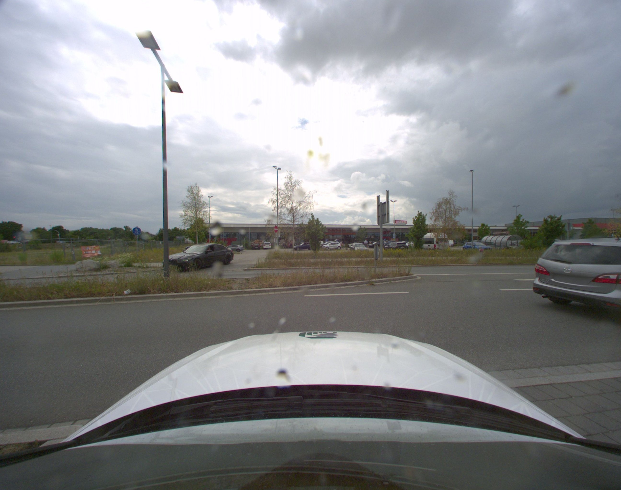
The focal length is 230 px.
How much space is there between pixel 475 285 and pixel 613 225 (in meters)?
30.6

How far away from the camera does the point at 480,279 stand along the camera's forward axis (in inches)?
352

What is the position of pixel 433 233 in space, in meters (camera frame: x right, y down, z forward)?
(11.83, -1.03, 23.23)

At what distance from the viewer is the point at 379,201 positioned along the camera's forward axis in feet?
53.3

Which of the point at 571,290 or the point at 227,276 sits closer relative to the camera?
the point at 571,290

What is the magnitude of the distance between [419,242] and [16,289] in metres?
30.5

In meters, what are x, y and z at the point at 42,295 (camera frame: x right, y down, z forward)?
(-7.12, 1.34, 6.08)

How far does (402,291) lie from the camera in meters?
6.91

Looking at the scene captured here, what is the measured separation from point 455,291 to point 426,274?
3.47 metres

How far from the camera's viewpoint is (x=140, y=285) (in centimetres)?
648

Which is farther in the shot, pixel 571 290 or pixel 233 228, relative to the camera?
pixel 233 228

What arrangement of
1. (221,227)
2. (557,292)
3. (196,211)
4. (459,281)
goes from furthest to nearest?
(221,227)
(196,211)
(459,281)
(557,292)

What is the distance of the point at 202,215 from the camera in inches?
844

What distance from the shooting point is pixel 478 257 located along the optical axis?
17169 mm

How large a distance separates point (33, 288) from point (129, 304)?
3385 millimetres

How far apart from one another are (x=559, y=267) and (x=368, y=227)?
2566 inches

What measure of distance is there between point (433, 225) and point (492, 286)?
54.7ft

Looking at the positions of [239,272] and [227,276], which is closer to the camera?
[227,276]

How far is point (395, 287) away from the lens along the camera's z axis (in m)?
7.41

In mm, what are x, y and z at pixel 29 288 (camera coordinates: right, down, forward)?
(-7902, 1234, 6434)

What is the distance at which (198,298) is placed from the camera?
6.19 metres

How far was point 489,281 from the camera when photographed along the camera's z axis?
841 cm

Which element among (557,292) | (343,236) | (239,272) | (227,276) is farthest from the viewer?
(343,236)
